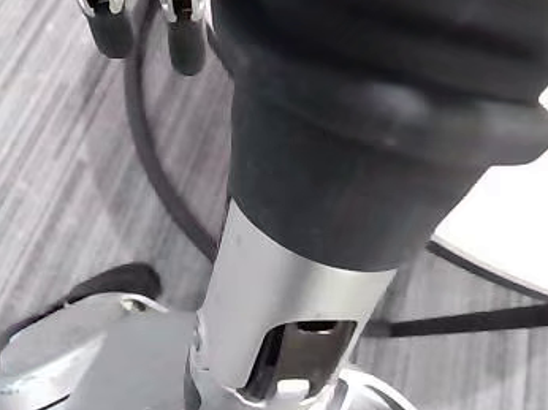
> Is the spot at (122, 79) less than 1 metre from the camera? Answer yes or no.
Yes
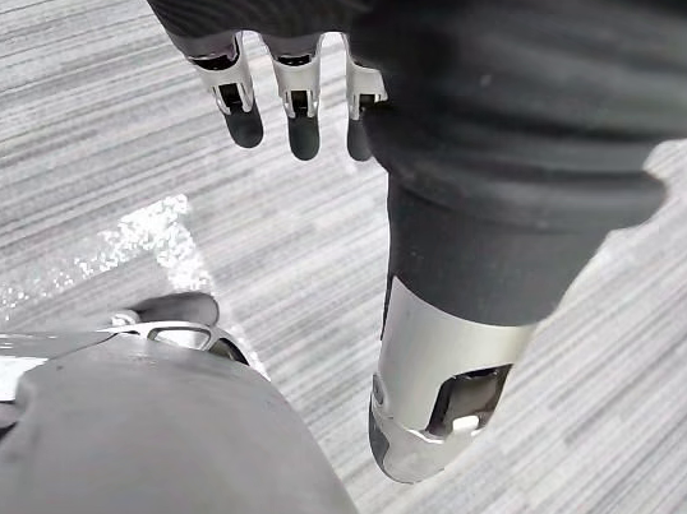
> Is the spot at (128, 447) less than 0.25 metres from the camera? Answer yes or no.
Yes
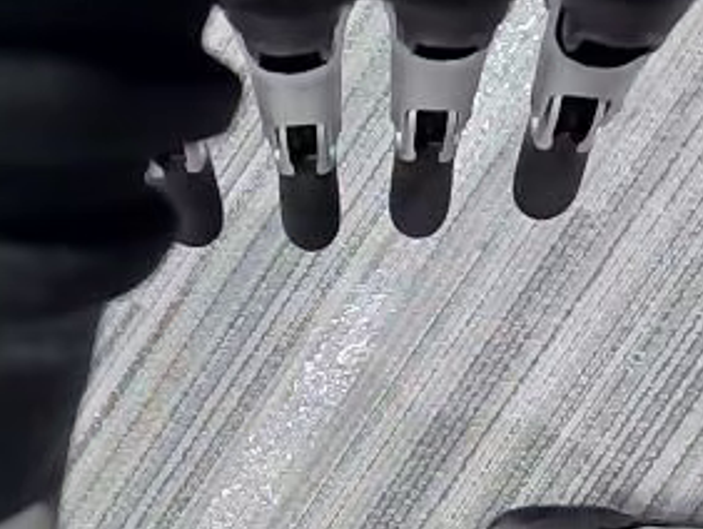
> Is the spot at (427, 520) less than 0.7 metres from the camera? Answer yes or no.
Yes
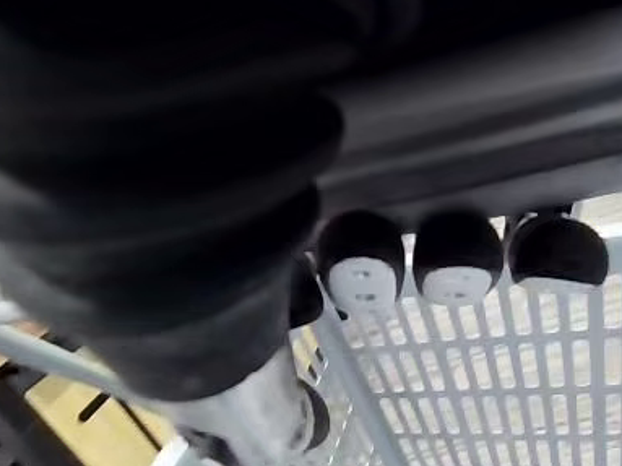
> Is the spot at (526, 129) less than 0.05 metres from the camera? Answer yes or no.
No
